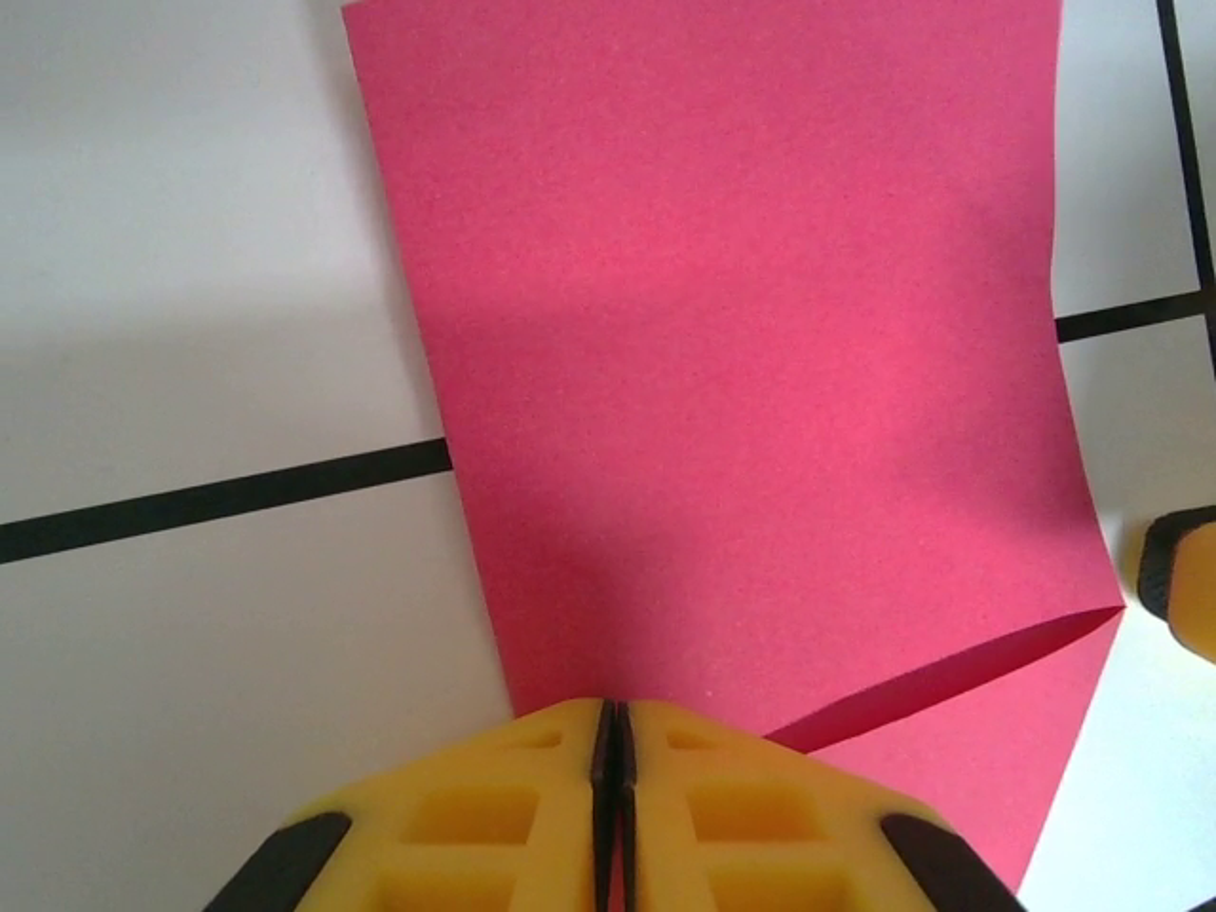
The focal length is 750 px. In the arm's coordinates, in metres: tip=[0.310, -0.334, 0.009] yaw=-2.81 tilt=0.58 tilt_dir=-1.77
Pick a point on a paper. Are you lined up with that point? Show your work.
Paper: pixel (760, 380)
Where the gripper would land: (611, 729)
Error right in the image ≈ 0.021 m
Error up in the image ≈ 0.045 m
Image right, in the arm's axes = (cos(yaw), sin(yaw)) = (cos(-2.81), sin(-2.81)) = (-0.946, -0.326)
Image up, in the arm's axes = (-sin(yaw), cos(yaw)) = (0.326, -0.946)
Move = error right × image right + error up × image up = 0.021 × (-0.946, -0.326) + 0.045 × (0.326, -0.946) = (-0.005, -0.049) m
New position = tip + move = (0.310, -0.334) + (-0.005, -0.049) = (0.305, -0.383) m
Length of the move = √((-0.005)² + (-0.049)²) = 0.049 m
Lined up (within 0.02 m)? 0.049 ≥ 0.02, so no
